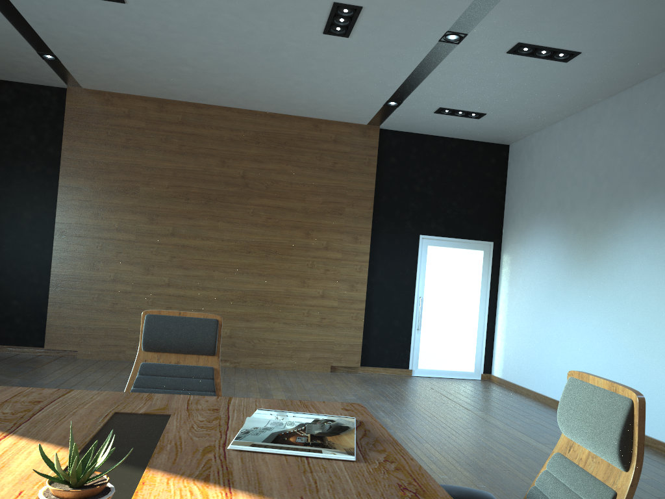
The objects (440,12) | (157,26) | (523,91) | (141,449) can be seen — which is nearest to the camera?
(141,449)

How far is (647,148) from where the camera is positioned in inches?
234

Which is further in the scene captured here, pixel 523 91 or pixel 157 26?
pixel 523 91

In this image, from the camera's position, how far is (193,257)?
818cm

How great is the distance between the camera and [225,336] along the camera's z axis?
825 centimetres

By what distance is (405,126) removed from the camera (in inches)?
334

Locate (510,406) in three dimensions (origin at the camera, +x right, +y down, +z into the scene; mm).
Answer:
(2167, 1589, 7019)

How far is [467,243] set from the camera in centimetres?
895

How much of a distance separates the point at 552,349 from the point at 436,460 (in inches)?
138

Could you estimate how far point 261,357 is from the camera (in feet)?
27.4

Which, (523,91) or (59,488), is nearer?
(59,488)

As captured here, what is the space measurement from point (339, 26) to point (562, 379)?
4862 mm

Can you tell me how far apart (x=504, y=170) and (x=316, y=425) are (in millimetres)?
7881

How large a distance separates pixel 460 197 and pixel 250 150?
3.28 m

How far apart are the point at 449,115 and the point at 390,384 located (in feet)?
12.3

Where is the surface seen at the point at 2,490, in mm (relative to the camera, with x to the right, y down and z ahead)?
(-748, 486, 1304)

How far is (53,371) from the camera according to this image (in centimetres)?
686

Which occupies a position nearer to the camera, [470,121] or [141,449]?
[141,449]

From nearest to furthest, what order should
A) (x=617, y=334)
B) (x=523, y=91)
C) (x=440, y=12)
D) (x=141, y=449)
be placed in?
(x=141, y=449), (x=440, y=12), (x=617, y=334), (x=523, y=91)

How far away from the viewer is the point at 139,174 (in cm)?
806

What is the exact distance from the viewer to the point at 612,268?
632 centimetres

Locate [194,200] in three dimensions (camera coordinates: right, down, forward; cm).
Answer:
(-196, -107, 818)

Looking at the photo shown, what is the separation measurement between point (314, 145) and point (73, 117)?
11.0 feet
